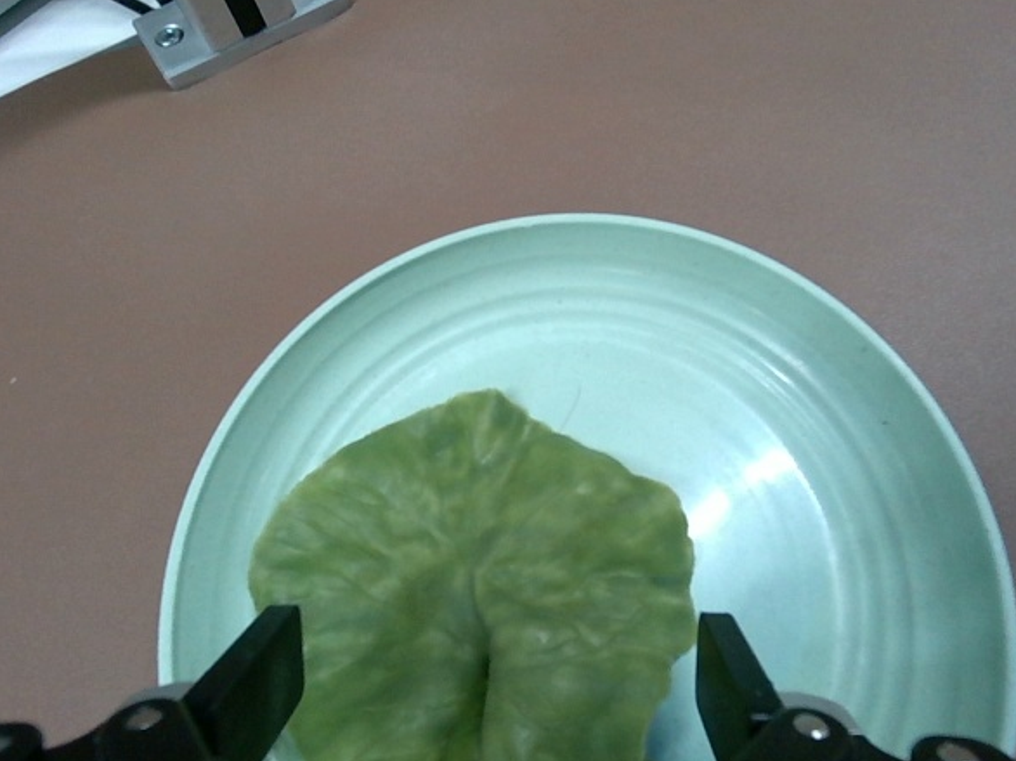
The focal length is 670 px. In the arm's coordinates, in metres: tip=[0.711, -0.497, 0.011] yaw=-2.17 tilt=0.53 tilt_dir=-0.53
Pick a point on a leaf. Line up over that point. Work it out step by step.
Leaf: pixel (486, 609)
Spot straight below the gripper: (500, 644)
Error right in the image ≈ -0.004 m
Error up in the image ≈ 0.007 m
Image right, in the arm's axes = (cos(yaw), sin(yaw)) = (cos(-2.17), sin(-2.17)) = (-0.564, -0.826)
Image up, in the arm's axes = (-sin(yaw), cos(yaw)) = (0.826, -0.564)
Move = error right × image right + error up × image up = -0.004 × (-0.564, -0.826) + 0.007 × (0.826, -0.564) = (0.008, -0.001) m
New position = tip + move = (0.711, -0.497) + (0.008, -0.001) = (0.719, -0.498) m
Distance to move = √(0.008² + (-0.001)²) = 0.008 m
Already lined up (within 0.02 m)? 0.008 < 0.02, so yes
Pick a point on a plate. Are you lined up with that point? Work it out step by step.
Plate: pixel (850, 437)
Spot straight below the gripper: (500, 644)
Error right in the image ≈ 0.093 m
Error up in the image ≈ 0.050 m
Image right, in the arm's axes = (cos(yaw), sin(yaw)) = (cos(-2.17), sin(-2.17)) = (-0.564, -0.826)
Image up, in the arm's axes = (-sin(yaw), cos(yaw)) = (0.826, -0.564)
Move = error right × image right + error up × image up = 0.093 × (-0.564, -0.826) + 0.050 × (0.826, -0.564) = (-0.011, -0.105) m
New position = tip + move = (0.711, -0.497) + (-0.011, -0.105) = (0.700, -0.602) m
Distance to move = √((-0.011)² + (-0.105)²) = 0.106 m
Lined up (within 0.02 m)? 0.106 ≥ 0.02, so no
